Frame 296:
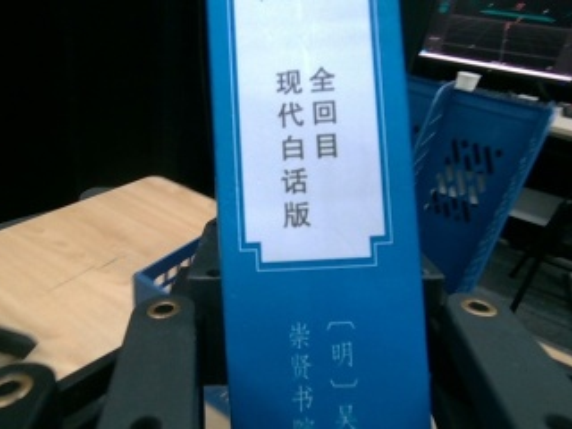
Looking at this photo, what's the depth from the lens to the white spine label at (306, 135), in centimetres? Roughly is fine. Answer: 7 centimetres from the camera.
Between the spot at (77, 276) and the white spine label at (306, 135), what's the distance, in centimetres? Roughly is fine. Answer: I get 47 centimetres.
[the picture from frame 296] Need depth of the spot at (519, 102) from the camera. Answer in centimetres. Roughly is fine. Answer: About 37 centimetres.
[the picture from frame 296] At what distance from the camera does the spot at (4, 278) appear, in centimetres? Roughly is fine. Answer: About 42 centimetres.
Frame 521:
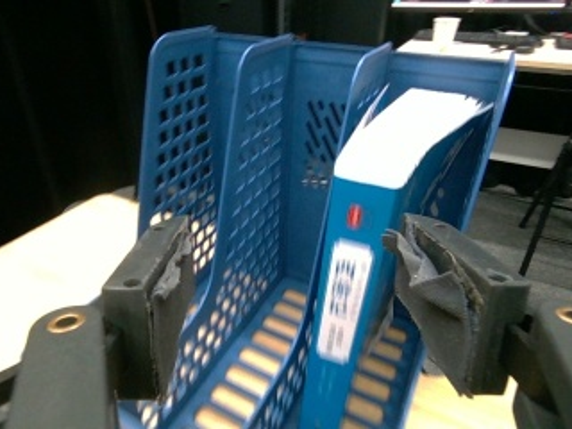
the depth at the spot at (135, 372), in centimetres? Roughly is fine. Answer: The camera is 7 centimetres from the spot at (135, 372).
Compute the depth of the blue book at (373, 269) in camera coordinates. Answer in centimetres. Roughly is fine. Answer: Depth: 20 centimetres.
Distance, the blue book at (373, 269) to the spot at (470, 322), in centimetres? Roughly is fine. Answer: Roughly 13 centimetres.
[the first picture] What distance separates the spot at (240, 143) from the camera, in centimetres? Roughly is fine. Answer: Depth: 7 centimetres.
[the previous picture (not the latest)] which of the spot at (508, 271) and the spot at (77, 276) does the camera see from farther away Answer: The spot at (508, 271) sits farther back.
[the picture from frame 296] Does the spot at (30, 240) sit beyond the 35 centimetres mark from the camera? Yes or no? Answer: yes
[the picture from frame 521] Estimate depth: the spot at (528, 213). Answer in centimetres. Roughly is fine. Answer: That's 179 centimetres.
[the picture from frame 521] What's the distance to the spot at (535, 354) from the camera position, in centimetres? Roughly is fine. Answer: Estimated at 6 centimetres.
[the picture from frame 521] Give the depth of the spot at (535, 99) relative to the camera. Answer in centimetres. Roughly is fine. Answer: Somewhere near 175 centimetres.
